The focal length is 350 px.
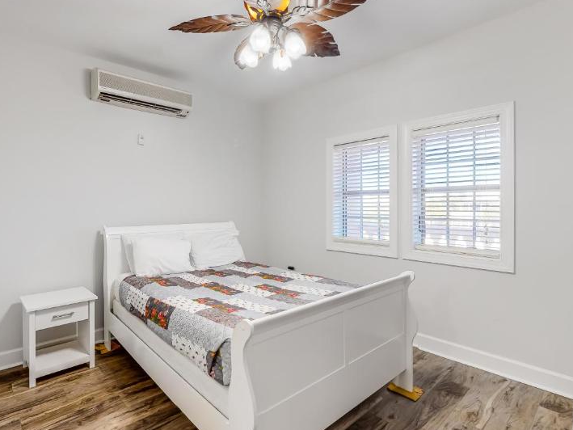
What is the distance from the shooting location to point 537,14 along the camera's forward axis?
7.03 feet

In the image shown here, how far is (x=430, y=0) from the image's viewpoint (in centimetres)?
215

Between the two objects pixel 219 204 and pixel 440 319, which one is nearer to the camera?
pixel 440 319

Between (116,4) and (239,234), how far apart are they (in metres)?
2.52

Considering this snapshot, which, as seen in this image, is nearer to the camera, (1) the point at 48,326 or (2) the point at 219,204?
(1) the point at 48,326

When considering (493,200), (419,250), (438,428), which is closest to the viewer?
(438,428)

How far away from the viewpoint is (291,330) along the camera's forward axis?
1564mm

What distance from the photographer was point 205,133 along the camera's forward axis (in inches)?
155

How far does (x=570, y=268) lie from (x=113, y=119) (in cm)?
381

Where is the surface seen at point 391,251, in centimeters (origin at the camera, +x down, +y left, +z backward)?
(33, -96, -310)

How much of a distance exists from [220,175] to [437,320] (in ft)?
8.91

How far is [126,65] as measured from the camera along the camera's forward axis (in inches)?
133

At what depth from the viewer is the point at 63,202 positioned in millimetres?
3131

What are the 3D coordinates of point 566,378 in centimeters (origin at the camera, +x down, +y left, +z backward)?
(104, -179, -210)

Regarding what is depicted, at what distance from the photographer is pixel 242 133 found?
4265mm

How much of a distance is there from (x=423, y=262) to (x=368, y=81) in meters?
1.75

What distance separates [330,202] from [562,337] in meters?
2.21

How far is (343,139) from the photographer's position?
3480 millimetres

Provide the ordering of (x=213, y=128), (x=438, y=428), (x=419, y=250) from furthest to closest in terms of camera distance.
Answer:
1. (x=213, y=128)
2. (x=419, y=250)
3. (x=438, y=428)

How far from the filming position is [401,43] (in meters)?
2.74

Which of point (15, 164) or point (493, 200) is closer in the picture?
point (493, 200)

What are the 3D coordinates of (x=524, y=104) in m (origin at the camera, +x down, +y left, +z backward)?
(-0.76, -1.64, -2.23)

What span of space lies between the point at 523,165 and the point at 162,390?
285cm
